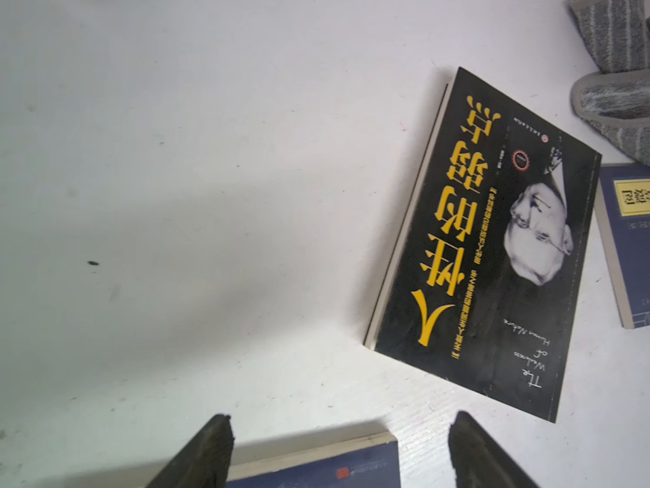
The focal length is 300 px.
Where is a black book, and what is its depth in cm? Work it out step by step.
Position in the image: (489, 247)
Edge pixels: (457, 384), (544, 119)
Apparent size = sqrt((544 - 457)^2 + (384 - 119)^2) = 279 px
Actual size: about 21.0 cm
Distance from the camera = focal length * actual size / apparent size = 300 * 21.0 / 279 = 22.6 cm
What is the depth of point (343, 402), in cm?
19.0
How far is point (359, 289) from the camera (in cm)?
20.2
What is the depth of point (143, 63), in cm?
19.7
